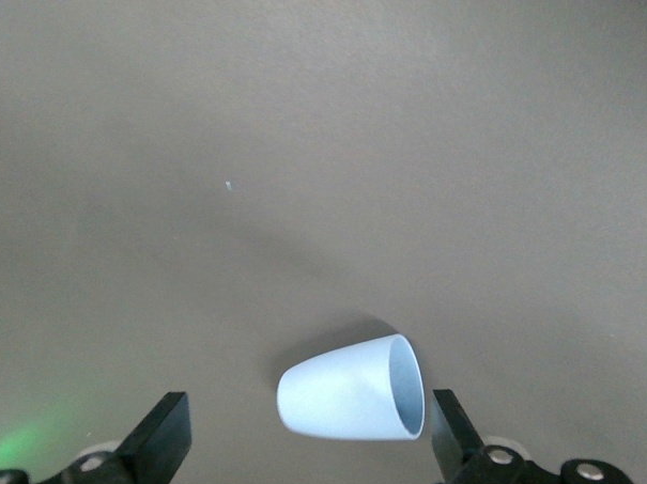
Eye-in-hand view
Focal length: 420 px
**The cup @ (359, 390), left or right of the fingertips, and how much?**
2.5 centimeters to the right

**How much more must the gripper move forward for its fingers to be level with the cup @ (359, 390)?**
about 12.1 centimeters

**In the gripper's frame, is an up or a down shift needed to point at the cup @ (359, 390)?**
down

